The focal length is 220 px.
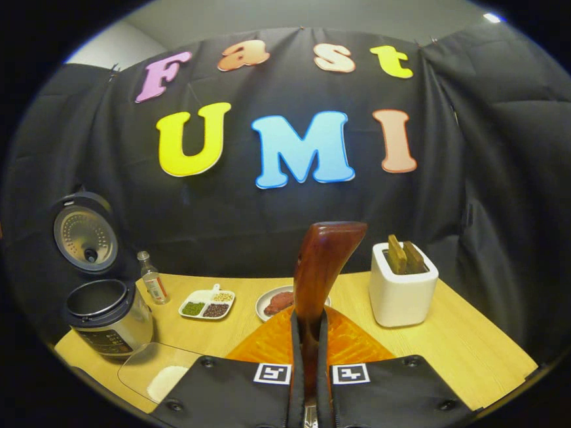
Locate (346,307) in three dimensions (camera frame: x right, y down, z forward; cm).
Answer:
(15.6, 28.5, 48.5)

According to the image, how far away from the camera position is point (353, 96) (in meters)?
0.714

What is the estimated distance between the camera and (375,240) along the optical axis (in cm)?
79.5

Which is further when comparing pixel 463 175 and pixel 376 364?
pixel 463 175

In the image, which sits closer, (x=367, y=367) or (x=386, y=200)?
(x=367, y=367)

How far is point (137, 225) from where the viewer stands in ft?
2.526

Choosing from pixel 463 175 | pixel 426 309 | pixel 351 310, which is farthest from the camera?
pixel 463 175

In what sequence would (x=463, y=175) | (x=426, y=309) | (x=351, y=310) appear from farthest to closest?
1. (x=463, y=175)
2. (x=351, y=310)
3. (x=426, y=309)

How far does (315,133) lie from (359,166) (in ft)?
0.733

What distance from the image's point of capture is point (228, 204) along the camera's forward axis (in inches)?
30.73

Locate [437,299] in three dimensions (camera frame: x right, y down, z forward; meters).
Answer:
(0.399, 0.264, 0.404)

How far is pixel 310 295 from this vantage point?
102mm

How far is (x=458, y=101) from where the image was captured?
1.835 ft

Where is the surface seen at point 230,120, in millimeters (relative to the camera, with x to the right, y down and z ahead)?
(-231, -422, 734)

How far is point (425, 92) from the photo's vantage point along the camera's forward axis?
68.0cm

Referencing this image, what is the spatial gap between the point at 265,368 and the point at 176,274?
936mm

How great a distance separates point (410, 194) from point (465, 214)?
0.966 ft

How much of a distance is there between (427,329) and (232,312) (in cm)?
50.9

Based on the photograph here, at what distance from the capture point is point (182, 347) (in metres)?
0.351

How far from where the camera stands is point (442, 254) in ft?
2.427

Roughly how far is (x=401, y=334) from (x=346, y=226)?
431mm

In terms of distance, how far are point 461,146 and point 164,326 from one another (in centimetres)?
133.9
